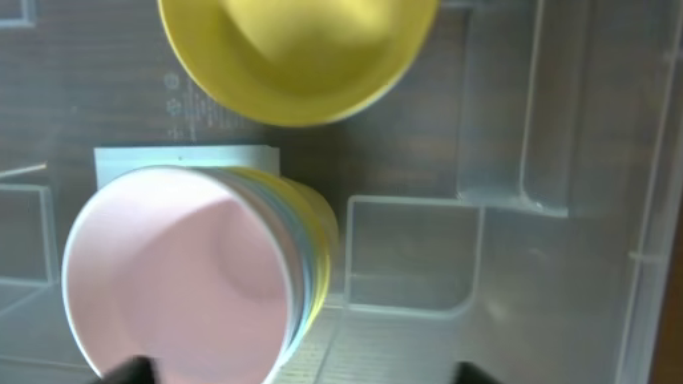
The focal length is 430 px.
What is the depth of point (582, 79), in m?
0.22
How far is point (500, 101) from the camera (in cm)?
23.3
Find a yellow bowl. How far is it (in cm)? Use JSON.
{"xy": [295, 60], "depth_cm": 22.5}
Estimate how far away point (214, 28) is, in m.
0.22
